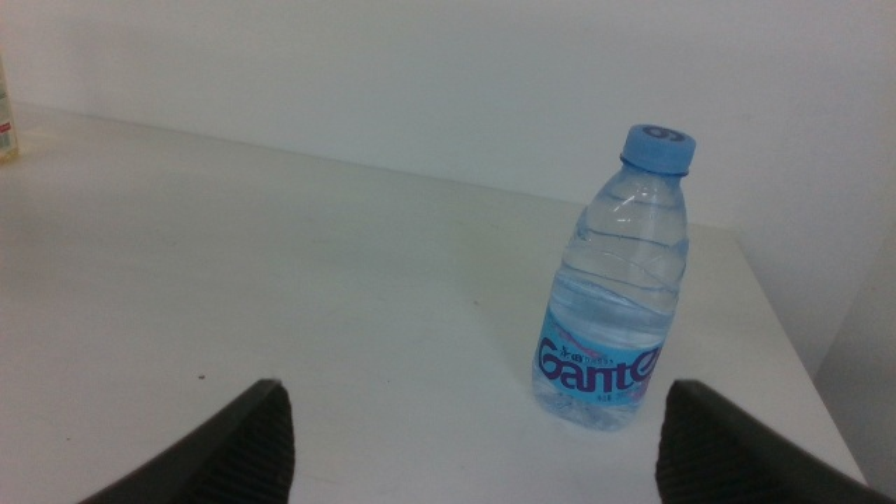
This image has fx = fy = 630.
Best lateral move for the gripper to clear the bottle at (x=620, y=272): left.
The vertical direction in the image that takes the gripper away from the blue cap at (x=658, y=151) is down.
The gripper backs away from the blue cap at (x=658, y=151) by moving to the left.
Along the image's vertical axis, the bottle is displaced from the blue cap at (x=658, y=151) in this direction: down.
